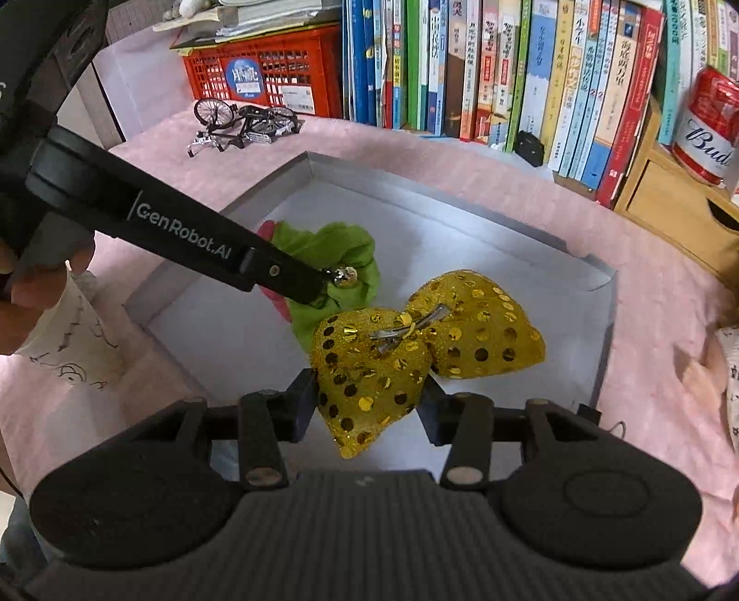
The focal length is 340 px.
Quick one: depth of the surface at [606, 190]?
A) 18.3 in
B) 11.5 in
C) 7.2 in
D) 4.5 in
B
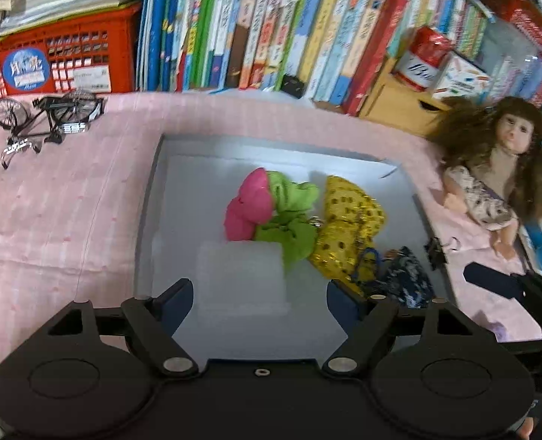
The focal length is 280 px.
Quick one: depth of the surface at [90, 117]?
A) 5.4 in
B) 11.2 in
B
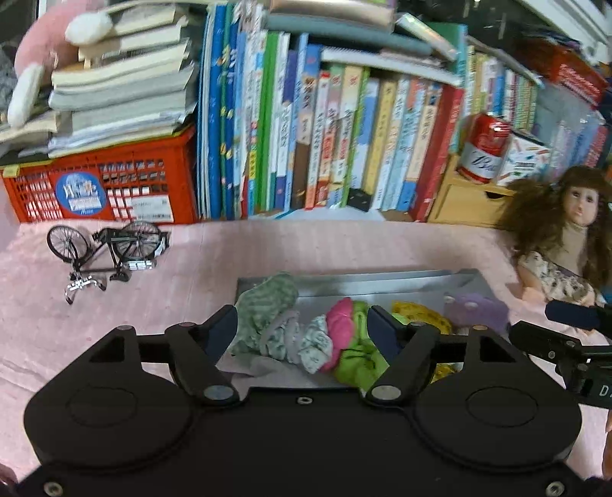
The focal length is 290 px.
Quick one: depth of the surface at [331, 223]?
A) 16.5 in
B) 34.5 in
A
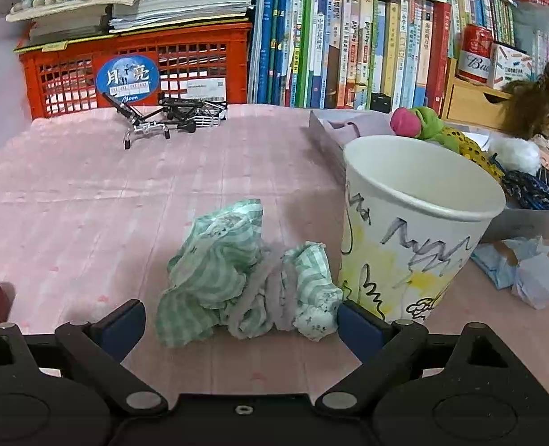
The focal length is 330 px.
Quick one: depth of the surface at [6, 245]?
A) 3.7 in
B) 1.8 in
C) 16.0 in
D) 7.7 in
D
